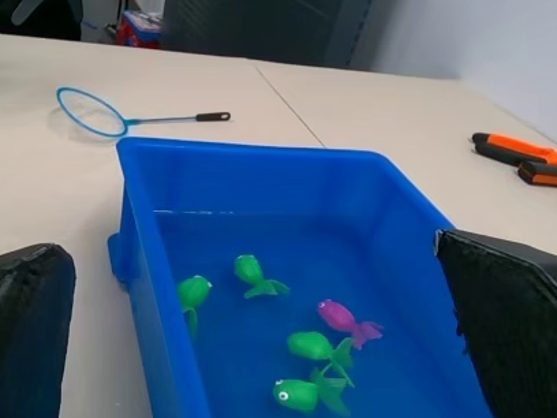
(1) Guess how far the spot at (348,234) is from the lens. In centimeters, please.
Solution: 39.8 centimeters.
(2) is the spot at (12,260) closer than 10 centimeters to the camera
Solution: Yes.
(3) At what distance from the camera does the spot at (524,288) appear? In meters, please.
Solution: 0.075 meters.
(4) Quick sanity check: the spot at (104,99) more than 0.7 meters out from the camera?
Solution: No.
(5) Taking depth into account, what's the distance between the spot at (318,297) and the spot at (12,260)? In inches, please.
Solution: 11.2 inches.
